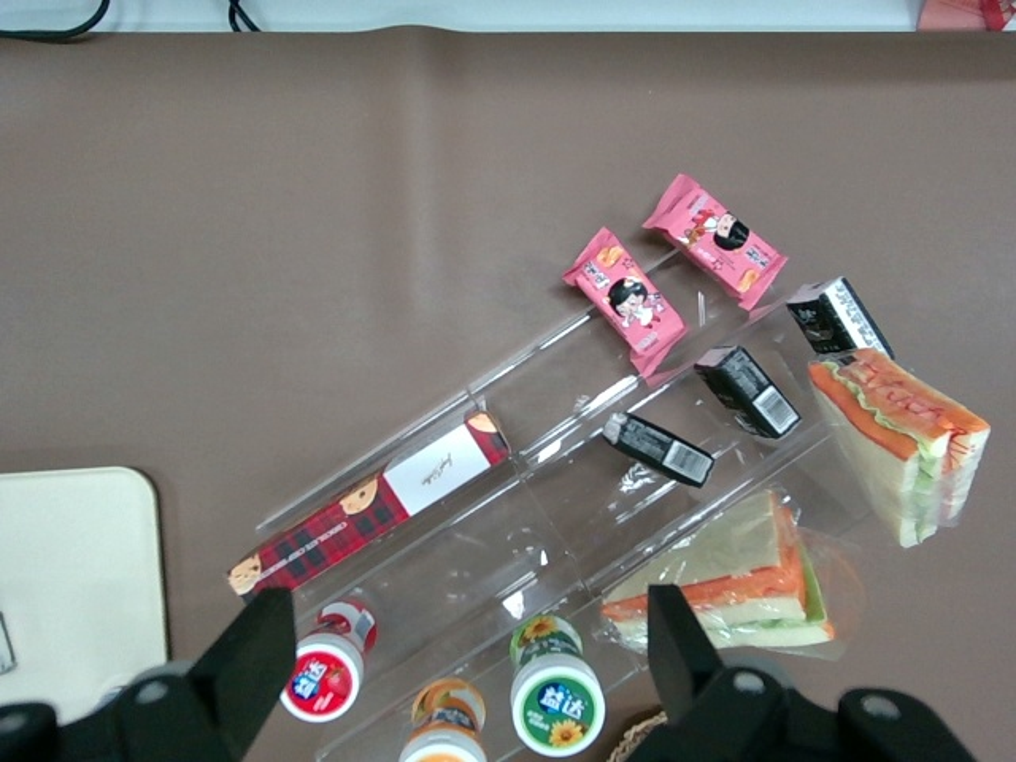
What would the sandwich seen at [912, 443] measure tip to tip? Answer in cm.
13.1
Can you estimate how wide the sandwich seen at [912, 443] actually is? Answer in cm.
7.7
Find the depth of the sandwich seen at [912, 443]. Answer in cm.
34.7
